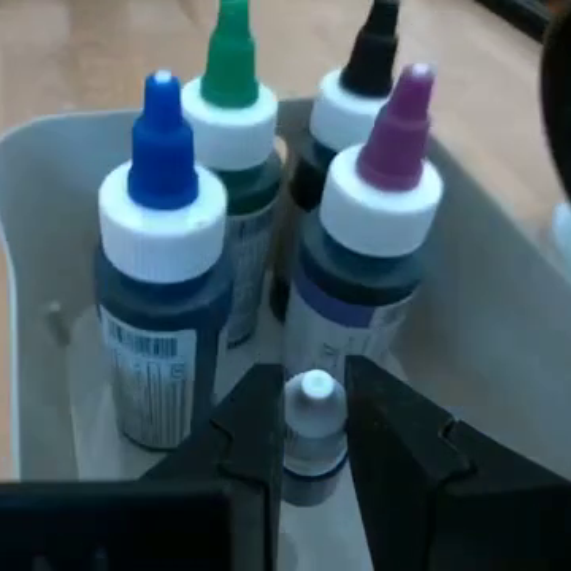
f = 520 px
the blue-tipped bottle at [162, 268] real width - 3.0 cm
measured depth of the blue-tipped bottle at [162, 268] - 10.6 cm
